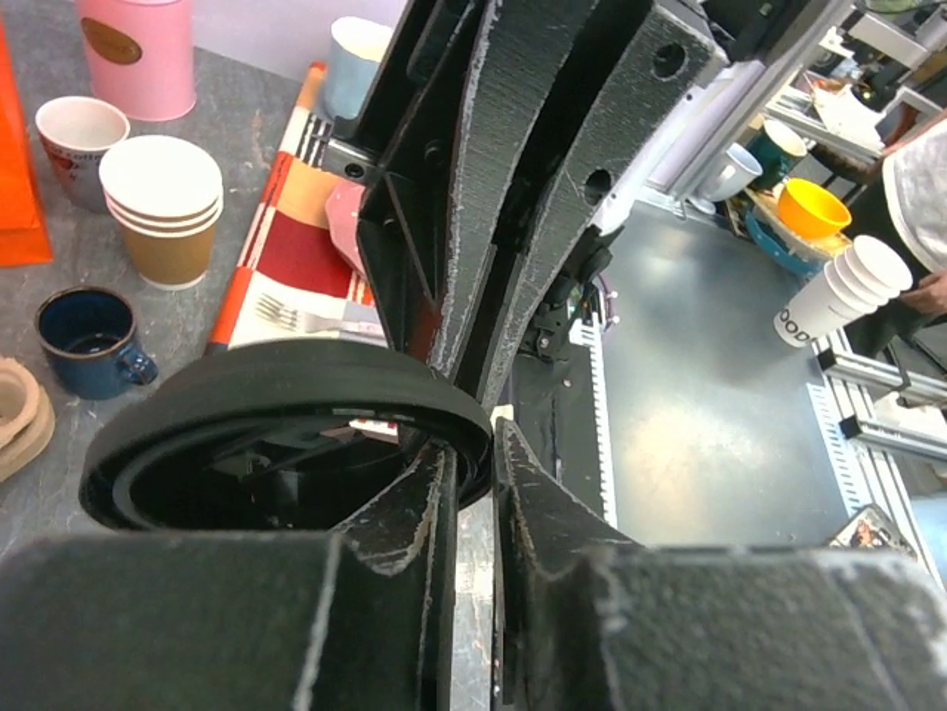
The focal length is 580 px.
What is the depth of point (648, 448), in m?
0.655
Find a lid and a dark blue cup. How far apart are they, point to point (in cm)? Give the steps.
Lid: at (163, 177), depth ≈ 47.1 cm
Dark blue cup: at (86, 326), depth ≈ 45.6 cm
Offset in the image plane ≈ 13.4 cm
Depth offset = 47.1 - 45.6 = 1.5 cm
Straight-line distance = √(offset in the image plane² + depth offset²) = √(13.4² + 1.5²) = 13.5 cm
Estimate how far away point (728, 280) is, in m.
0.884
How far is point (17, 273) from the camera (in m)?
0.504
